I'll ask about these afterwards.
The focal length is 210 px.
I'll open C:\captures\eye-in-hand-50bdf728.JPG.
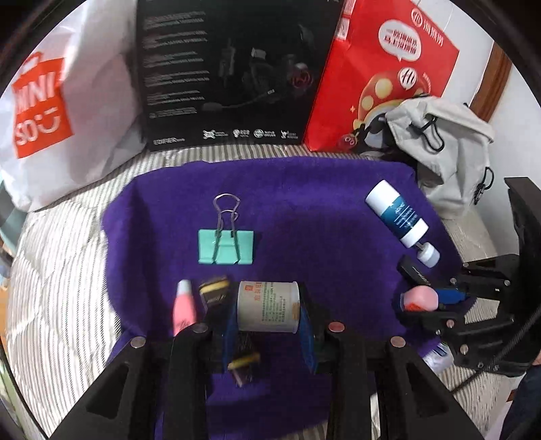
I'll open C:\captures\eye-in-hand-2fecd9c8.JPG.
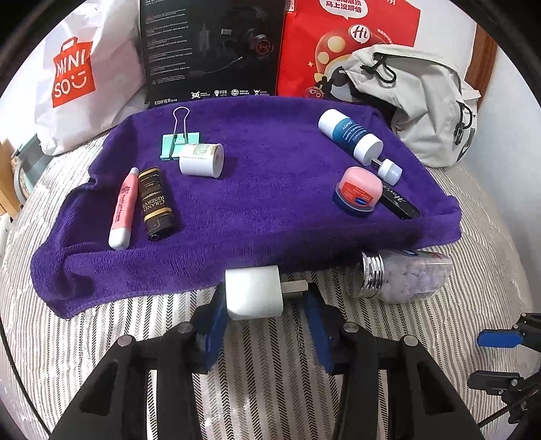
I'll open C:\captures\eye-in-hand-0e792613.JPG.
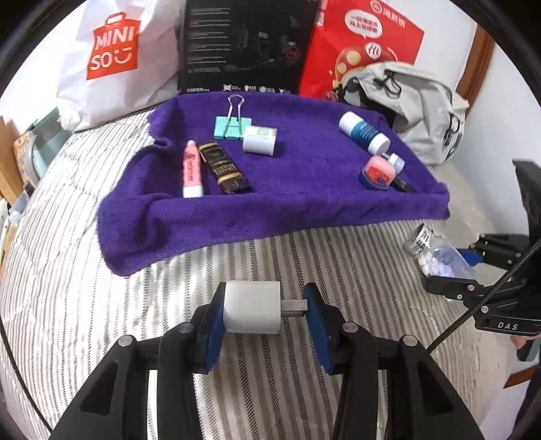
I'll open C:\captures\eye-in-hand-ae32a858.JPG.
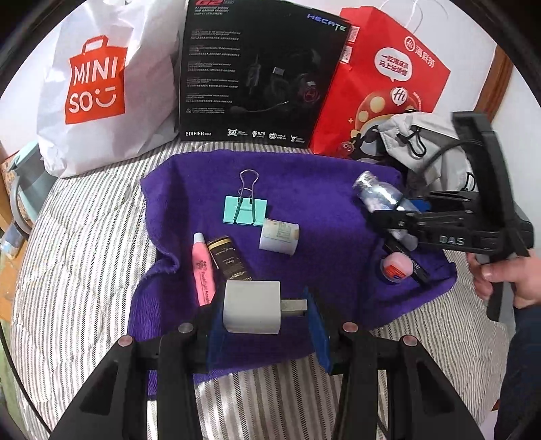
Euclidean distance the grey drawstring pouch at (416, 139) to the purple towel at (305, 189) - 0.19 metres
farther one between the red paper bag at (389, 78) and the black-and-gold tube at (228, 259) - The red paper bag
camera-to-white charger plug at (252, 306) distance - 0.10 metres
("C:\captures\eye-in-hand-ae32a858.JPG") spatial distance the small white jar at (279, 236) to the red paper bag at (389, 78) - 0.29 metres
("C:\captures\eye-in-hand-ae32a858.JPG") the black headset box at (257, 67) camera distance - 0.21 metres
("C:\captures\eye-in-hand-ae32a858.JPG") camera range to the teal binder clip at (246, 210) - 0.20 metres
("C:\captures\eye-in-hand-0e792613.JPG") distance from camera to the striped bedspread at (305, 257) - 0.16 metres
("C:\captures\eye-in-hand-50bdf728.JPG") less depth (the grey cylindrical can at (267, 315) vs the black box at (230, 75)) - The grey cylindrical can
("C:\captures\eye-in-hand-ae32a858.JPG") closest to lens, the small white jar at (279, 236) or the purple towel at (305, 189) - The small white jar
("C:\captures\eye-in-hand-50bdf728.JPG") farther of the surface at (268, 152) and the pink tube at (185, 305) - The surface at (268, 152)
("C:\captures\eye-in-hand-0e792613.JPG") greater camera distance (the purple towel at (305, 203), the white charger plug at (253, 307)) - The purple towel
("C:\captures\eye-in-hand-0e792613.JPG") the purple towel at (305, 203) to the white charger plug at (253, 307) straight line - 0.08 metres
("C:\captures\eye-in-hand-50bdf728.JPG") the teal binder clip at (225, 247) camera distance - 0.16 metres
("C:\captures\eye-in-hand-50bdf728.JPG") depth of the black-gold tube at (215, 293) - 0.14 metres
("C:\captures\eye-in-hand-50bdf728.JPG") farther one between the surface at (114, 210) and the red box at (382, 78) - The red box at (382, 78)
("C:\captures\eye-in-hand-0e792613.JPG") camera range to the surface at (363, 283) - 0.15 metres
